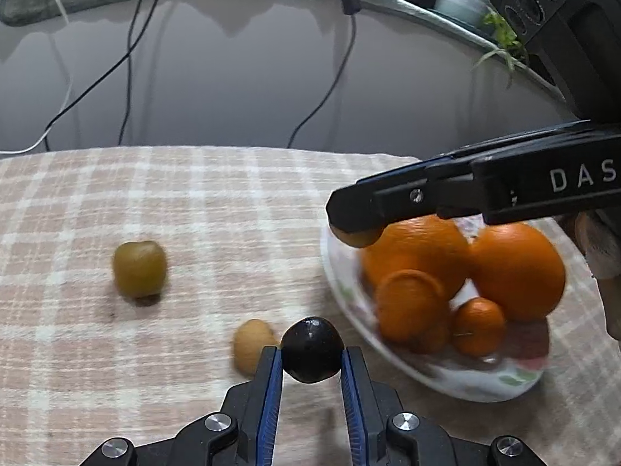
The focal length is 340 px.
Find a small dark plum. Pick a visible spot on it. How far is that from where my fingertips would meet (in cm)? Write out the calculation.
Where the fingertips would meet: pixel (311, 358), depth ≈ 13.1 cm
Small dark plum: pixel (311, 345), depth ≈ 11.7 cm
Ahead = object depth − fingertip depth = 11.7 − 13.1 = -1.4 cm
Right of the fingertips ≈ 0.0 cm
Down from the fingertips ≈ -0.8 cm
Total distance = √(ahead² + right² + down²) = √((-1.4)² + 0.0² + (-0.8)²) = 1.6 cm
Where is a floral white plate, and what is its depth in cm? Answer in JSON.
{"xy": [500, 377], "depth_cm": 17.4}
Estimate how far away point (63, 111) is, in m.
0.277
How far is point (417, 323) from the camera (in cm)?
15.4
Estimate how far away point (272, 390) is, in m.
0.096
